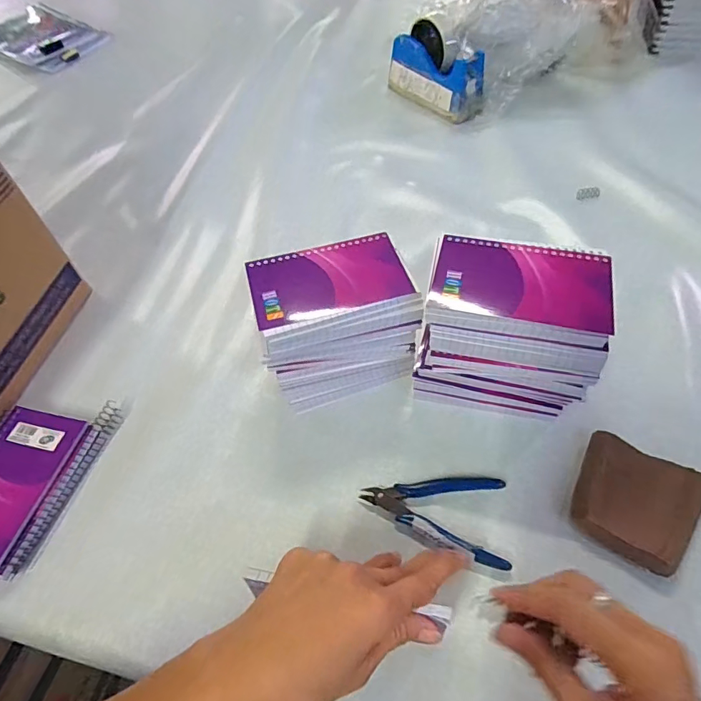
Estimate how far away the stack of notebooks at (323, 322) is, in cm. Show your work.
Edge pixels: (261, 340), (422, 305)
Real span ≈ 15.3 cm
Span in pixels = sqrt((422 - 261)^2 + (340 - 305)^2) = 165 px
Focal length ≈ 470 px
Depth = focal length * real span / span in pixels = 470 * 15.3 / 165 = 43.6 cm
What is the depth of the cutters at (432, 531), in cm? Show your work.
Edge pixels: (361, 489), (502, 489)
Real span ≈ 11.5 cm
Span in pixels = 502 - 361 = 141 px
Depth = focal length * real span / span in pixels = 470 * 11.5 / 141 = 38.3 cm
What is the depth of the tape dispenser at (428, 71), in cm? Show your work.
Edge pixels: (392, 45), (483, 94)
Real span ≈ 15.6 cm
Span in pixels = sqrt((483 - 392)^2 + (94 - 45)^2) = 103 px
Depth = focal length * real span / span in pixels = 470 * 15.6 / 103 = 71.2 cm
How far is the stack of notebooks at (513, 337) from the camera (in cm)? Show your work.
Edge pixels: (424, 302), (614, 335)
Real span ≈ 16.6 cm
Span in pixels = sqrt((614 - 424)^2 + (335 - 302)^2) = 193 px
Depth = focal length * real span / span in pixels = 470 * 16.6 / 193 = 40.4 cm
